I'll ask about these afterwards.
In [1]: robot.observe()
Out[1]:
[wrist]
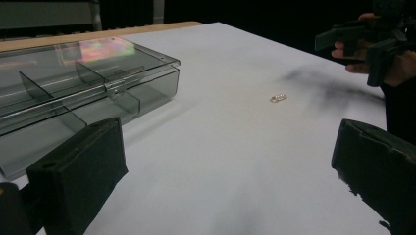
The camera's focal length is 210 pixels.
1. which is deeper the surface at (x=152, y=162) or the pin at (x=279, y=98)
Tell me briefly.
Probably the pin at (x=279, y=98).
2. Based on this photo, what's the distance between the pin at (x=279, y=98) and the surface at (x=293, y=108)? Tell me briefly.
2.8 centimetres or so.
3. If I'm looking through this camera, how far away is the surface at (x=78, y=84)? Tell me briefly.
Its depth is about 27.1 centimetres.
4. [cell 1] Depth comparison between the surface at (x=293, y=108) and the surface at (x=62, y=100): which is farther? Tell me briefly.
The surface at (x=293, y=108).
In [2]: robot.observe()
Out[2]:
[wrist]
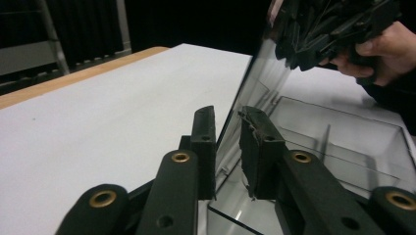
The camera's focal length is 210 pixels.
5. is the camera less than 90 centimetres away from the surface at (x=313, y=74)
Yes.
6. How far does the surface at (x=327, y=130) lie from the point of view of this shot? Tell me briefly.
Maybe 25.2 centimetres.
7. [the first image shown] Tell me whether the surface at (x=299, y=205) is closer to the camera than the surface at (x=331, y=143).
Yes.
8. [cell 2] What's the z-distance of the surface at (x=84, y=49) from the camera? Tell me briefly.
The surface at (x=84, y=49) sits about 187.2 centimetres away.
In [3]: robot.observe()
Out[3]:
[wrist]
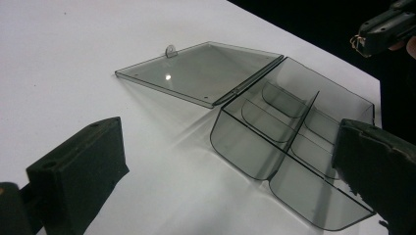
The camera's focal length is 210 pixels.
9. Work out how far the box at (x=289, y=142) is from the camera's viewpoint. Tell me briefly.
Its depth is about 21.3 centimetres.
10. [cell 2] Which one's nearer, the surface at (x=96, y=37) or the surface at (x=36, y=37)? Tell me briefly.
The surface at (x=36, y=37) is nearer the lens.
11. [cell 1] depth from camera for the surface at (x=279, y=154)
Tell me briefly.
The surface at (x=279, y=154) sits about 23.4 centimetres away.
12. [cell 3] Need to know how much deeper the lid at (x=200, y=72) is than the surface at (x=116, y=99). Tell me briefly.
Roughly 8.1 centimetres.
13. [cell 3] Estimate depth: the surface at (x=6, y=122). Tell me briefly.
I'd say 15.4 centimetres.
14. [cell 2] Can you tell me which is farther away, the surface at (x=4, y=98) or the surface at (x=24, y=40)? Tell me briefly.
The surface at (x=24, y=40) is the farther one.
